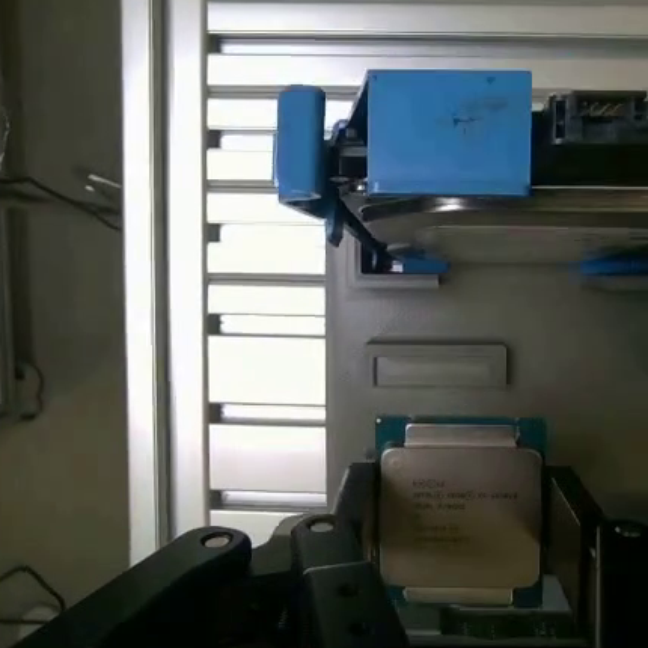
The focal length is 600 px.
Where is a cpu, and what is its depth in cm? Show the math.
Location: (460, 517)
Edges: (455, 602), (459, 421)
Size in the image = sqrt((459 - 455)^2 + (602 - 421)^2) = 181 px
Actual size ≈ 4.2 cm
Distance from the camera = focal length * actual size / size in the image = 600 * 4.2 / 181 = 13.9 cm
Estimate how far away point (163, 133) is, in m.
0.260
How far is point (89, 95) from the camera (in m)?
1.031
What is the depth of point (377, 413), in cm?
25.2
